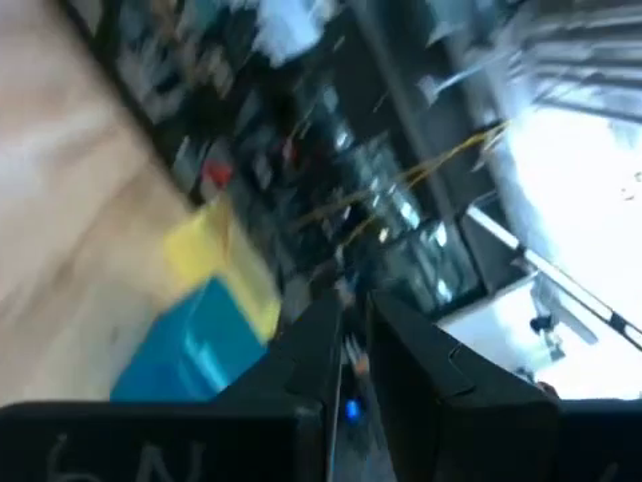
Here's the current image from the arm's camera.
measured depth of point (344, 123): 3.7 m
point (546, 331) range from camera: 3.5 m
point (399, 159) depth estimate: 3.8 m
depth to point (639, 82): 2.6 m
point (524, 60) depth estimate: 3.4 m
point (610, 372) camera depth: 3.1 m
